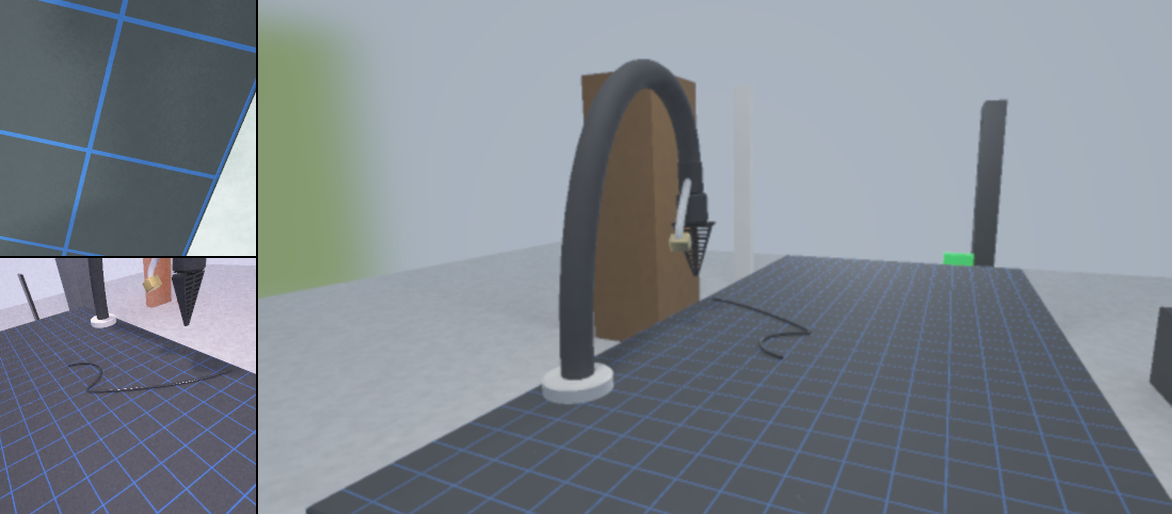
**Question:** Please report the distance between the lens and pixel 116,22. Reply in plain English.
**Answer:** The depth is 14.5cm.

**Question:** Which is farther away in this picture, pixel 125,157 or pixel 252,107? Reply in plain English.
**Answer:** The more distant is pixel 252,107.

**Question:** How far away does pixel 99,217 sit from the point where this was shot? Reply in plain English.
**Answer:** The depth is 17.7cm.

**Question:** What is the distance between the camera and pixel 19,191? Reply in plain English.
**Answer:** I'd estimate 17.1cm.

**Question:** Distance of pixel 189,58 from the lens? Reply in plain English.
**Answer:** About 15.0cm.

